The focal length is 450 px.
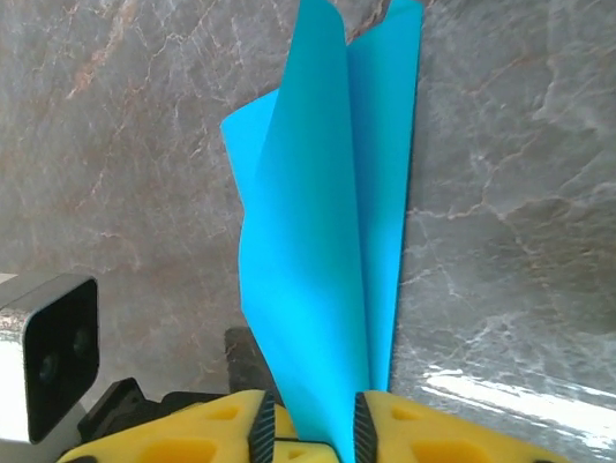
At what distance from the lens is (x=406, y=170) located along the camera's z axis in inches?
4.87

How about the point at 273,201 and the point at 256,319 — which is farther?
the point at 256,319

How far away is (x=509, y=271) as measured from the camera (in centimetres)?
11.2

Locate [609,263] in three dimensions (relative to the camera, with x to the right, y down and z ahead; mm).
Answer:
(66, 7, 97)

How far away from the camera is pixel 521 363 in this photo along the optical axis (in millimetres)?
114

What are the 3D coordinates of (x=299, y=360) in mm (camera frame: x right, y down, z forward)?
(-3, 41, 143)

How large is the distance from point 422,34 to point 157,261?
0.168m

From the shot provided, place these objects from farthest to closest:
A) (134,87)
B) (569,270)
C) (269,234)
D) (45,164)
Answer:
(45,164), (134,87), (269,234), (569,270)

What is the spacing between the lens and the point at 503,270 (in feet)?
0.370

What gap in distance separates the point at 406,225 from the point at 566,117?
48 millimetres

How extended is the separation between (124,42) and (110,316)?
164mm

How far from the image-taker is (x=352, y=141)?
0.428ft

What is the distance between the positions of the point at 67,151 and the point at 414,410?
26.5 cm

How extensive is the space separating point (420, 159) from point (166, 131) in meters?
0.122

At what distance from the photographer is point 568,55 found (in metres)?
0.094

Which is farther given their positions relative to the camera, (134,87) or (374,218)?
(134,87)

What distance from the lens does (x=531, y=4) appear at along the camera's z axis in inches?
3.81

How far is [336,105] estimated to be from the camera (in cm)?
11.6

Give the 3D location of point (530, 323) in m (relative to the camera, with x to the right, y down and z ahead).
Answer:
(0.056, 0.023, 0.111)

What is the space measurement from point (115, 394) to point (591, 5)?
21.3 cm

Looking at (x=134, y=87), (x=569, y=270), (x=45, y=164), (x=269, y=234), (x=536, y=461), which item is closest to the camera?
(x=536, y=461)

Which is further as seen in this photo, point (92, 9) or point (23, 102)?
point (23, 102)

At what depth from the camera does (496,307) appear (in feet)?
0.380
